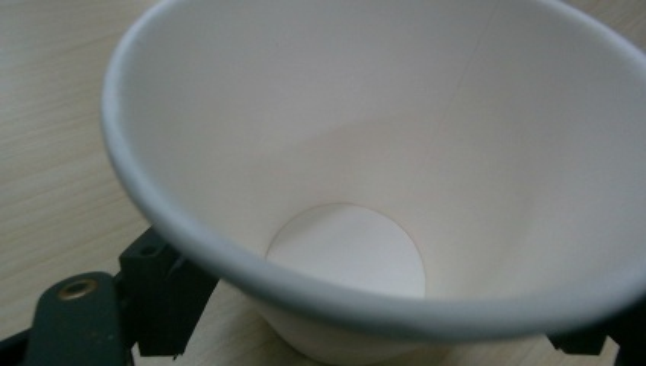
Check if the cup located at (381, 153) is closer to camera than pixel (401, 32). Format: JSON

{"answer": false}

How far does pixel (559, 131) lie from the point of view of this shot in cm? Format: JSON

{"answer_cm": 7.1}

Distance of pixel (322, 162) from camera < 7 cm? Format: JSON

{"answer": false}

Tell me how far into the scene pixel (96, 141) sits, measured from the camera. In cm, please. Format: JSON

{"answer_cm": 17.0}

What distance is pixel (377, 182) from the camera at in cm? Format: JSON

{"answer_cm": 12.2}

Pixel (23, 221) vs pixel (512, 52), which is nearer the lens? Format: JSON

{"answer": "pixel (512, 52)"}

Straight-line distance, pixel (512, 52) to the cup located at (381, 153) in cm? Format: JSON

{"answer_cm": 4.8}

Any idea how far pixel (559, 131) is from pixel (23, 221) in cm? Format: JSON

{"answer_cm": 19.2}

